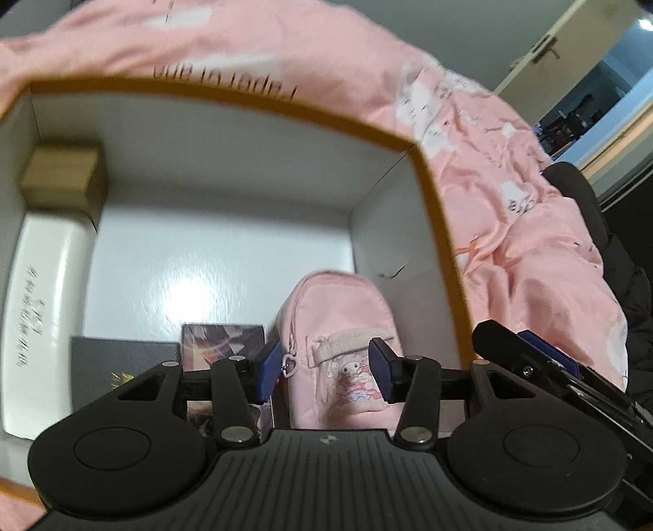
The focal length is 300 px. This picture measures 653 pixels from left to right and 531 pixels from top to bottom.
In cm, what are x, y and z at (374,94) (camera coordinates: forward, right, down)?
(35.5, 6.3, -23.7)

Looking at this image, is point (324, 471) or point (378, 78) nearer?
point (324, 471)

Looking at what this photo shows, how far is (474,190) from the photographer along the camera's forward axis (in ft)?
1.371

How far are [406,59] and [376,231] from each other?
371 mm

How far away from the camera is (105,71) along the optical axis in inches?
8.80

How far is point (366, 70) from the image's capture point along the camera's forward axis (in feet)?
1.110

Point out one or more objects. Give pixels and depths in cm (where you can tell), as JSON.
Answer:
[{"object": "dark booklet", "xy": [117, 364], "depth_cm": 14.5}, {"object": "picture card box", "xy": [223, 338], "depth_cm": 19.0}, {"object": "gold cube box", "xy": [62, 180]}, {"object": "white case", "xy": [41, 309]}, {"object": "dark garment", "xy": [611, 265]}, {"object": "small pink pouch", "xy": [339, 327]}]

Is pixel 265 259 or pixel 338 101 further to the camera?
pixel 338 101

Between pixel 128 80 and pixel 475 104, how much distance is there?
94.4 cm

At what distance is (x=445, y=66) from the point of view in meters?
1.462

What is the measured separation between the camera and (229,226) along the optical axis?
0.249 metres

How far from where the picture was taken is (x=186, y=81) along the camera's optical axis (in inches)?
5.99

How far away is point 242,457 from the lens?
53mm

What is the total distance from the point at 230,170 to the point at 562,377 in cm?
26.6

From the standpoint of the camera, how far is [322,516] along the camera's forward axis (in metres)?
0.038

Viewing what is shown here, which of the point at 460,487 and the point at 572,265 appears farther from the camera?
the point at 572,265

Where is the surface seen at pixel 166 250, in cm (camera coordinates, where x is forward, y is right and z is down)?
(21.6, -12.7, -1.7)

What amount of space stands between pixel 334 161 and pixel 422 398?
0.706ft
